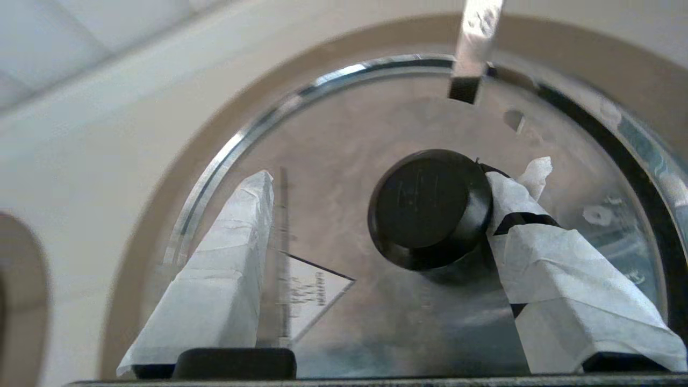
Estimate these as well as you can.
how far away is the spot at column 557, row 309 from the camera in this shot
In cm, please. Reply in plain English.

7.3 cm from the camera.

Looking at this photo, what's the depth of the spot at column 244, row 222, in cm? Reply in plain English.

It's roughly 9.6 cm from the lens.

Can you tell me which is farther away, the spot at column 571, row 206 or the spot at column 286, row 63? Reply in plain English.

My answer is the spot at column 286, row 63.

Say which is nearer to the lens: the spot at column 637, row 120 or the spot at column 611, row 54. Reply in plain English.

The spot at column 637, row 120, by the look of it.

